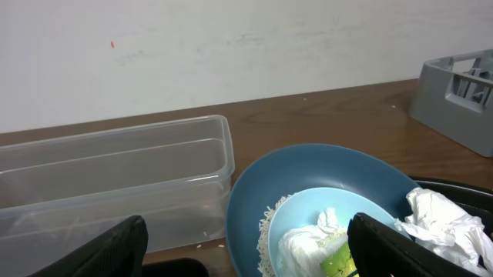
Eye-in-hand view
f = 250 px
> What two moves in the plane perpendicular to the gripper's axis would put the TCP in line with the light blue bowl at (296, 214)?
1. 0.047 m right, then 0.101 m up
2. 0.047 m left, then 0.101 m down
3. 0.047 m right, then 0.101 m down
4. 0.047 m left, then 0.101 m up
3.
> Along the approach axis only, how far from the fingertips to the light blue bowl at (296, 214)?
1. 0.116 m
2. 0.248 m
1.
